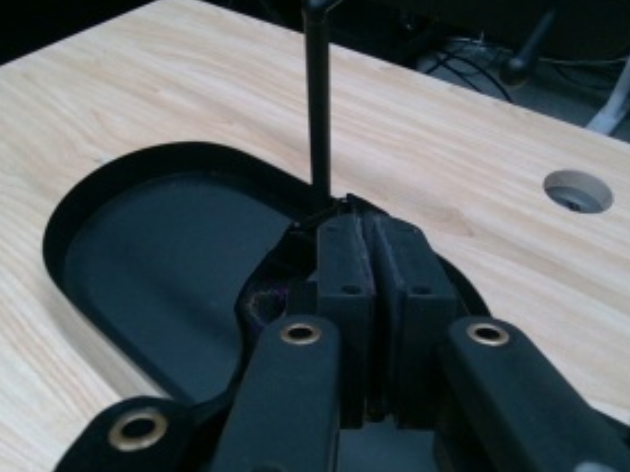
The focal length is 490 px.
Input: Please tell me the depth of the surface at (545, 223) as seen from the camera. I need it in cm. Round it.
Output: 34
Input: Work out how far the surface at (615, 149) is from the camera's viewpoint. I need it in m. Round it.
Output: 0.40
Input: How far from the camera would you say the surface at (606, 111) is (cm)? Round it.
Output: 145
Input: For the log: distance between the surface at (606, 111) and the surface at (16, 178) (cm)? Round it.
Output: 157
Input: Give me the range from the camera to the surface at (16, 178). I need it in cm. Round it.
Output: 39
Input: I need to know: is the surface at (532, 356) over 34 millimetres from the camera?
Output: yes
